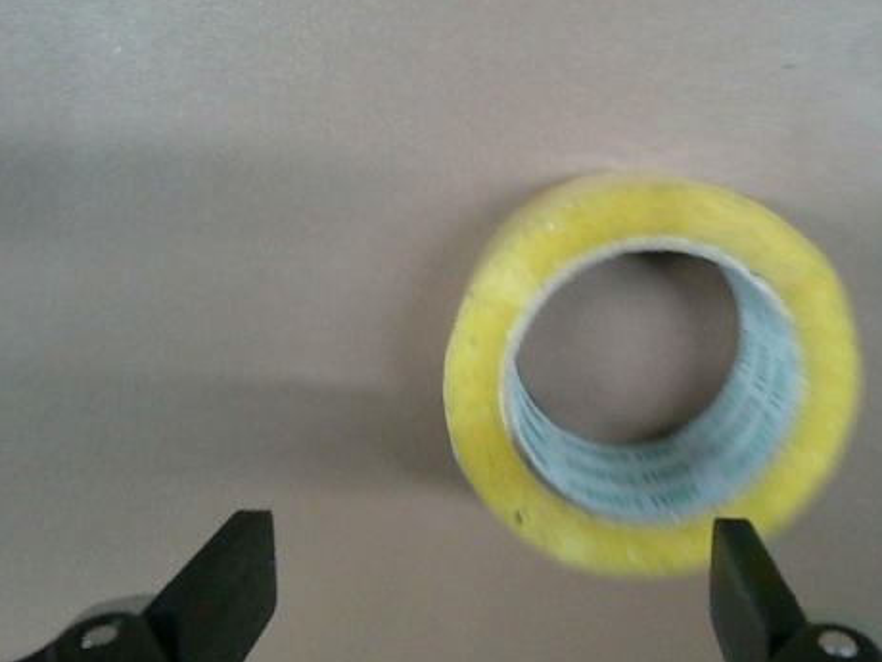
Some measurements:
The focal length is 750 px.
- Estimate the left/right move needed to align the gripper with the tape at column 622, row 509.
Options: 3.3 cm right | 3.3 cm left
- 3.3 cm right
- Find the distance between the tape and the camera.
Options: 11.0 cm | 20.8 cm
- 20.8 cm
